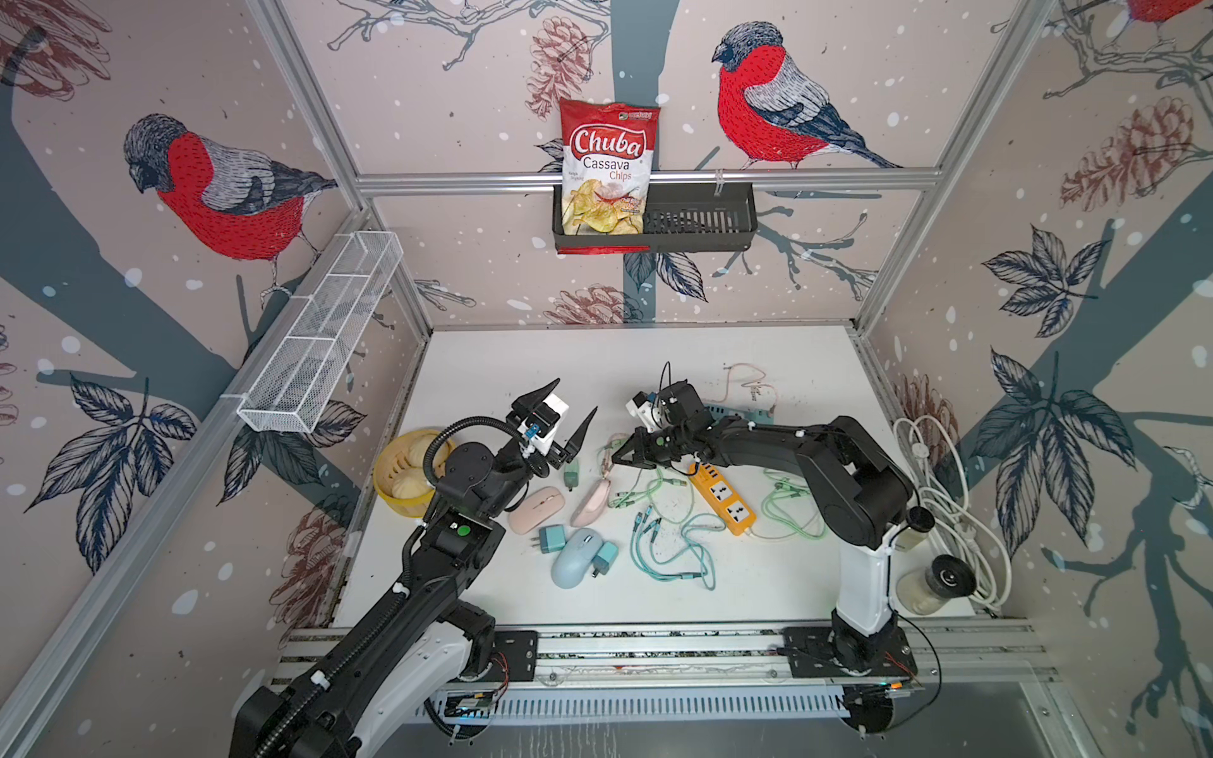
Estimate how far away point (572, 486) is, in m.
0.93
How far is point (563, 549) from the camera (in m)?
0.84
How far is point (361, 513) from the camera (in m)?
0.96
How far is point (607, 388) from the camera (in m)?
1.15
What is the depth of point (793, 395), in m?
1.09
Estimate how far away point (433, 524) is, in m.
0.59
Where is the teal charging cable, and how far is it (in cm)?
(692, 561), 84.9 cm
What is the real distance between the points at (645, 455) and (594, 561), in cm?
21.0
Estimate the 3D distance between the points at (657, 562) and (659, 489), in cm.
14.2
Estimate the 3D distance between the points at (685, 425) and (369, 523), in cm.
64.9
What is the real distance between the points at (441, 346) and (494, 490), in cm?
76.8
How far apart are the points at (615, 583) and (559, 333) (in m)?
0.68
